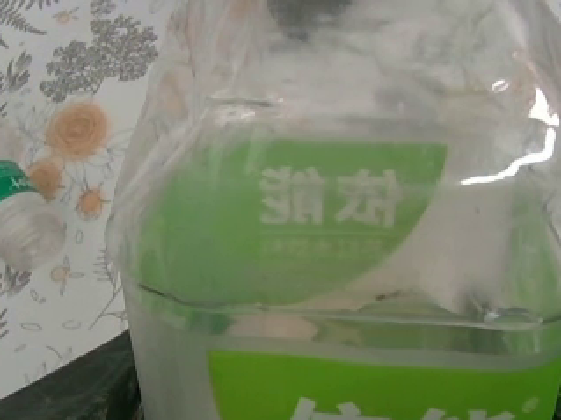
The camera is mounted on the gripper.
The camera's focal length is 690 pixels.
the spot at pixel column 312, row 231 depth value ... 7.8 cm
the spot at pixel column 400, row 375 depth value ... 7.8 cm
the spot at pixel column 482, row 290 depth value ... 7.8 cm
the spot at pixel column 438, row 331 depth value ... 7.8 cm
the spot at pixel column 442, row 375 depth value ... 7.8 cm
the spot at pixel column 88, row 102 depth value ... 47.6 cm
